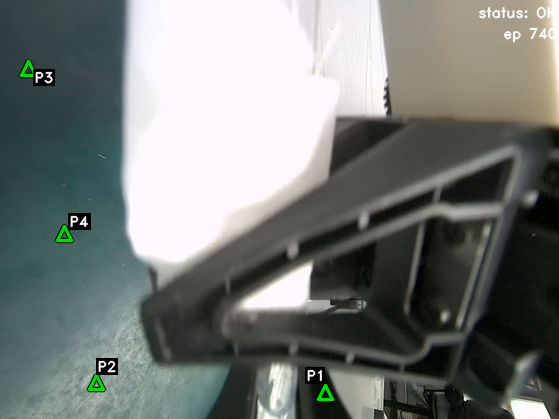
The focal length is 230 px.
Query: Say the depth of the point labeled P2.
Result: about 19.7 cm
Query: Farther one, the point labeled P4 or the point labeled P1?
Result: the point labeled P4
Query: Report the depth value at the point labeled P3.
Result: about 19.4 cm
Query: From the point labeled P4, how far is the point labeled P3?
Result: about 13.8 cm
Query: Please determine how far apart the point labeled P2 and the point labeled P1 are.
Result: about 23.0 cm
